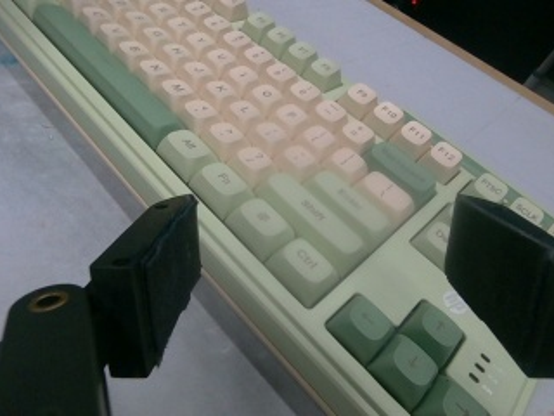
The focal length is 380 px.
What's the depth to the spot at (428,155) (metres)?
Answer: ~0.187 m
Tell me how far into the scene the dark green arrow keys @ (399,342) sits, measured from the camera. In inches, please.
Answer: ~4.8 in
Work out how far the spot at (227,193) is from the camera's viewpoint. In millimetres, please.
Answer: ~147 mm
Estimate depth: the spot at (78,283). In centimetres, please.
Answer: ~14.0 cm
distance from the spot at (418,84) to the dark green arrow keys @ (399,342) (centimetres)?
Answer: ~26.9 cm
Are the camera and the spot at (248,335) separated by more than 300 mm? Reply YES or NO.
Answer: NO
